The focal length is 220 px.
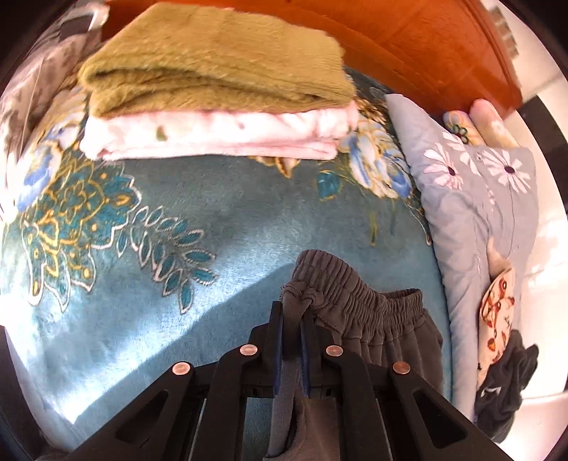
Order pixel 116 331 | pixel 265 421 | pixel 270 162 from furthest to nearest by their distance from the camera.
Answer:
pixel 270 162, pixel 265 421, pixel 116 331

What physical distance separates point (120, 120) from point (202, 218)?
0.13 m

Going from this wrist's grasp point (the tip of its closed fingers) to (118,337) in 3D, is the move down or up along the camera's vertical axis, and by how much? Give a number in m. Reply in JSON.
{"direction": "down", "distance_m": 0.037}

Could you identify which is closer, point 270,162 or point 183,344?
point 183,344

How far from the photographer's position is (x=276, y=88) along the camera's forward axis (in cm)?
15.5

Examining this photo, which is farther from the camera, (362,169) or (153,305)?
(362,169)

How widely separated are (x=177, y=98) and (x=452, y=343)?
21.01 inches

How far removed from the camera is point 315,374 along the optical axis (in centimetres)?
6.8

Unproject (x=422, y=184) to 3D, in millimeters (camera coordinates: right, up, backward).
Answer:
(253, 121, -339)

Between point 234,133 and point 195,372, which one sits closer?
point 195,372

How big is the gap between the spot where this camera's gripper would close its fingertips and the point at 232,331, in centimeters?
7.1

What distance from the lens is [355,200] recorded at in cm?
28.3

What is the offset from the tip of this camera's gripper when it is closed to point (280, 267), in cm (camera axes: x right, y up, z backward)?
(-0.6, 1.8, -7.9)

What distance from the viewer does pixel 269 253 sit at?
20.8 cm

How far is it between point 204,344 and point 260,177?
7.00 inches

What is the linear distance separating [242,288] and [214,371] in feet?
0.39

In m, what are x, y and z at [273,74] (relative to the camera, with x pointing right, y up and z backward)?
(-0.012, 0.151, -0.143)

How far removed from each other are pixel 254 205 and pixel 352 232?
12.5 centimetres

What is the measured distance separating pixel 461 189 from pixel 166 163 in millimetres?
508

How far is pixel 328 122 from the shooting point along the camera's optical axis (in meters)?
0.21

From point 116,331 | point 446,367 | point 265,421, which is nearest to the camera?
point 116,331

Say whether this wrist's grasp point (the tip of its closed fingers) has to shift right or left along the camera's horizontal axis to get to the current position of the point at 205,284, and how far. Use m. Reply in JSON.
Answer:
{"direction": "left", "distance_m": 0.069}

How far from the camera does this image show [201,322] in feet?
0.54

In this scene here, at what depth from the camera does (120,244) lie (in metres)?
0.15

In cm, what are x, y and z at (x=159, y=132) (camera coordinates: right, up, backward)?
(-11.1, 10.2, -14.6)

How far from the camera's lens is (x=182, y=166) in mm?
193

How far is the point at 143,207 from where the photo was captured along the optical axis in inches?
6.50
